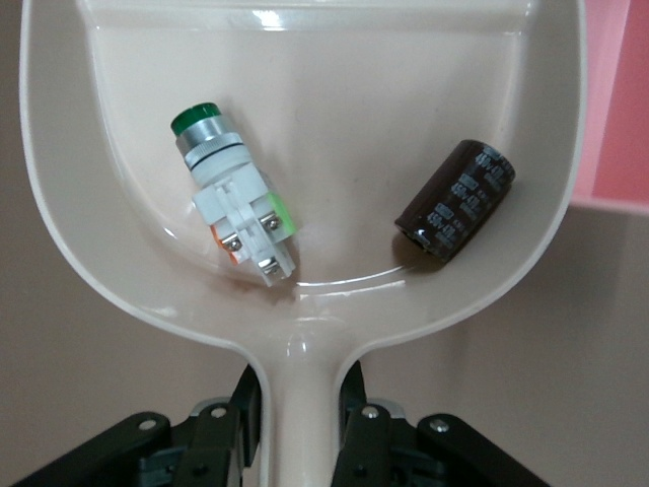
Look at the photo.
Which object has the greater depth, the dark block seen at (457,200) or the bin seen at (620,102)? bin
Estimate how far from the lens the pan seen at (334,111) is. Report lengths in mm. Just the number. 201
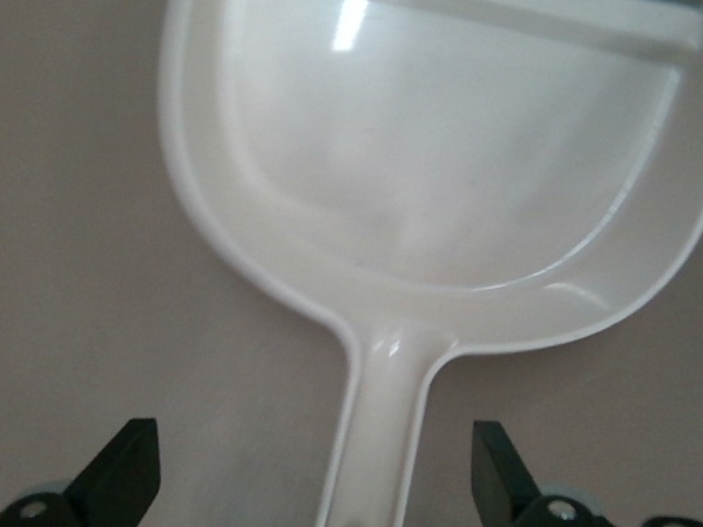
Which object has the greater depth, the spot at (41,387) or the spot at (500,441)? spot at (41,387)
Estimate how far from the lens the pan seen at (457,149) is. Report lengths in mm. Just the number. 245
